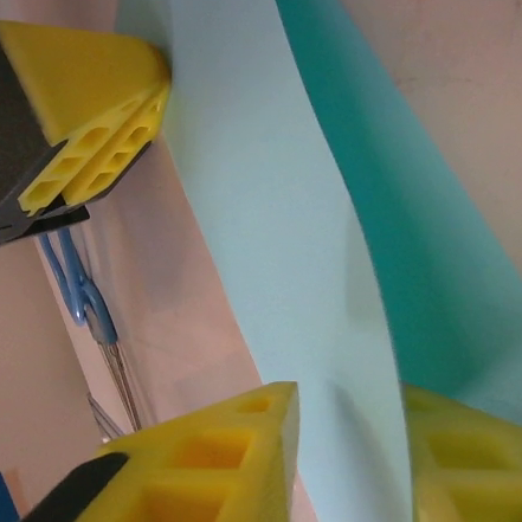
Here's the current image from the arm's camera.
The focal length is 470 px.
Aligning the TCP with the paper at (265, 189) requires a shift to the left.
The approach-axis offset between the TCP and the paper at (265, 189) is 0.05 m.
